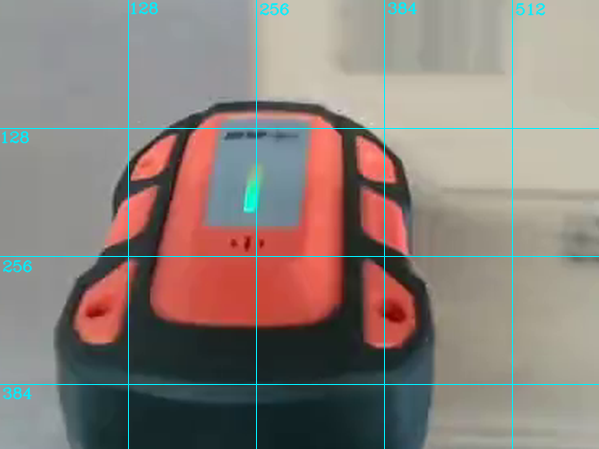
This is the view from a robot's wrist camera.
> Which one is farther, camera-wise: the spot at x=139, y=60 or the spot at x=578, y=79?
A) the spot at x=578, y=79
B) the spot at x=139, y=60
B
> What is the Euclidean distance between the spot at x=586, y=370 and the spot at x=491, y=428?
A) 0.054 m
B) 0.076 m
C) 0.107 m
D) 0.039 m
D
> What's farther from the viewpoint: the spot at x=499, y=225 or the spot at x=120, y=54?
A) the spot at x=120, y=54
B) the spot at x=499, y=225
A
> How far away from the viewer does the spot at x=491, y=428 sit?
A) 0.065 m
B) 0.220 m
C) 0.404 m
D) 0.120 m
B
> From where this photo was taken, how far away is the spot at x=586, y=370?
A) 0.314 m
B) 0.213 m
B
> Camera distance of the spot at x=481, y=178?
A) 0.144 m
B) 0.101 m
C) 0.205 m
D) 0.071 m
C
